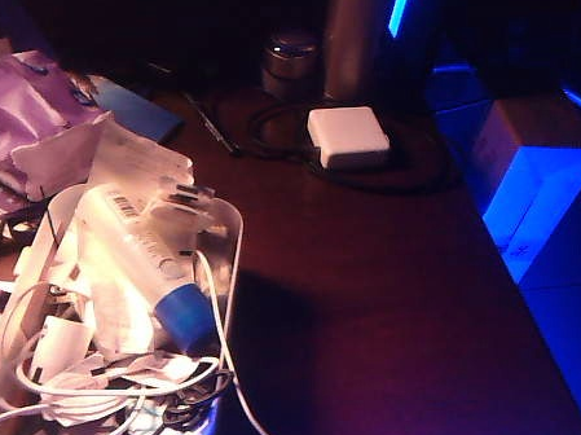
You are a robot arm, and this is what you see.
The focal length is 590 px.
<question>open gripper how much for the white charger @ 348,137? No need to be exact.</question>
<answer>9 centimeters.</answer>
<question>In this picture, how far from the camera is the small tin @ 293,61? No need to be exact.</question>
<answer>69 centimeters.</answer>
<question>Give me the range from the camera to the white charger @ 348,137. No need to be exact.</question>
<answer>66 centimeters.</answer>
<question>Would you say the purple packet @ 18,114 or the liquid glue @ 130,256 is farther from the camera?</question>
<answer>The purple packet.</answer>
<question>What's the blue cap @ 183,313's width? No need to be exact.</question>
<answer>4 centimeters.</answer>
